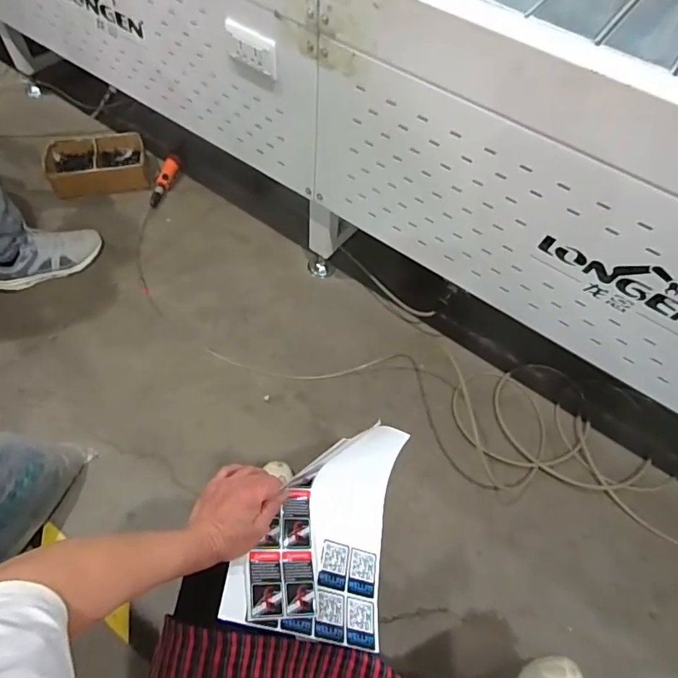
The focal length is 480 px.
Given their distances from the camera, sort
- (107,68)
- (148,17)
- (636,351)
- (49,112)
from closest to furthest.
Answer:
(636,351) < (148,17) < (107,68) < (49,112)

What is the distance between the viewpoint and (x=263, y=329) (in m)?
1.208

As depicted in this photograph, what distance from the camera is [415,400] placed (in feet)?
3.701

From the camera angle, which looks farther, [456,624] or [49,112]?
[49,112]

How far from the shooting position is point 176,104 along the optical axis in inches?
45.80

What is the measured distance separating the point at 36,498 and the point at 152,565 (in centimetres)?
62.9

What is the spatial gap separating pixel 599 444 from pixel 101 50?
1540 millimetres

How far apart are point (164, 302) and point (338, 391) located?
515 millimetres

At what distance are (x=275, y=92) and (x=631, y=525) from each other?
3.719 ft

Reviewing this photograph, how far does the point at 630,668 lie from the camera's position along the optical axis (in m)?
0.877

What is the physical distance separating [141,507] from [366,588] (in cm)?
58.5

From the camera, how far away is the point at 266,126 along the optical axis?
1021 mm

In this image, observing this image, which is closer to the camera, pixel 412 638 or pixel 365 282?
pixel 412 638

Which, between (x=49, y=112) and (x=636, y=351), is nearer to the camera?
(x=636, y=351)

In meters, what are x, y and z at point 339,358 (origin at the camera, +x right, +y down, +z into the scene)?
(0.001, 0.048, 1.161)

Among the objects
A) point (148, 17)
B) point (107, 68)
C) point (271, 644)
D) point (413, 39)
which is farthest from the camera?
point (107, 68)

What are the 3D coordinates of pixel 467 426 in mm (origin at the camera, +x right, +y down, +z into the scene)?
(292, 199, 1089)

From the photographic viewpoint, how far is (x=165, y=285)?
49.66 inches

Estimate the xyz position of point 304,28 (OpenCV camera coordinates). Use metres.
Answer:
(-0.056, -0.507, 0.785)

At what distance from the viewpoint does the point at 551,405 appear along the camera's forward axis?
45.00 inches

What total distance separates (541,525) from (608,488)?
179mm

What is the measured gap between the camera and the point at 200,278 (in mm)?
1283

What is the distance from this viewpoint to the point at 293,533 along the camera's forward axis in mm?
548
